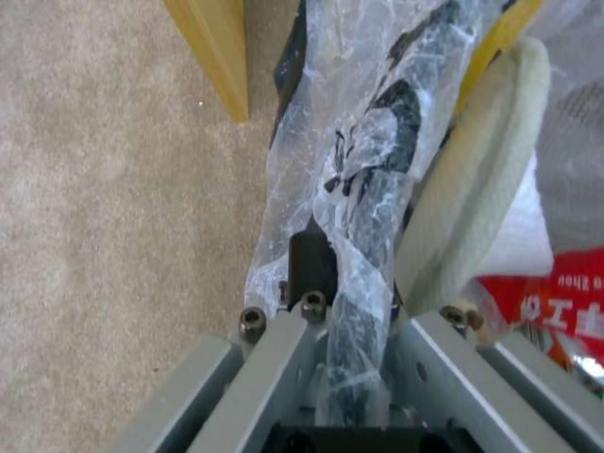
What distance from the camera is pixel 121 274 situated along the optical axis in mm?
492

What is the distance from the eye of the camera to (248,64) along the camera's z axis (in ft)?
1.681

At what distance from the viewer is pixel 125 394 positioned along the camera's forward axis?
45.9 centimetres

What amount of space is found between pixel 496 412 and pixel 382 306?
3.6cm

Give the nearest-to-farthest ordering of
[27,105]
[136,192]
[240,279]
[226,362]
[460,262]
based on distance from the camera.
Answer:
1. [226,362]
2. [460,262]
3. [240,279]
4. [136,192]
5. [27,105]

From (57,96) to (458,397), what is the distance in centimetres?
73.3

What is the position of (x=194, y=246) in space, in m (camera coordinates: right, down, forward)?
(-0.168, 0.022, 0.480)

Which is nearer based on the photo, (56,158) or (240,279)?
(240,279)

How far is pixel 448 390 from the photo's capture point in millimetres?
79

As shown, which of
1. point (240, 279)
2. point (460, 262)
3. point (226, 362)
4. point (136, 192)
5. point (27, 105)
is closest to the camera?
point (226, 362)

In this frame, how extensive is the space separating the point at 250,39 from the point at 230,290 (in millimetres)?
316

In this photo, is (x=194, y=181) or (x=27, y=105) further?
(x=27, y=105)

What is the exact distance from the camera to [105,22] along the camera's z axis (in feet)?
1.901

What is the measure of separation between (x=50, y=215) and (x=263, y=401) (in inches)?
24.93

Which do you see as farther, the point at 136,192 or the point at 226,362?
the point at 136,192

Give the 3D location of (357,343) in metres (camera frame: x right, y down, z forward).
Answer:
(0.017, 0.027, 0.094)

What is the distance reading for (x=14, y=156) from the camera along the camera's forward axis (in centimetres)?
56.2

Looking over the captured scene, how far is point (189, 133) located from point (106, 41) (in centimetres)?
23.9

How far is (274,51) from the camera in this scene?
1.658ft

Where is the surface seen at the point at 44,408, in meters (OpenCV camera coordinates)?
(-0.403, 0.212, 0.476)

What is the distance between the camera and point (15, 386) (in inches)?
19.25

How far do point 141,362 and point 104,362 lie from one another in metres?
0.063

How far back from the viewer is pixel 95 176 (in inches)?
20.83
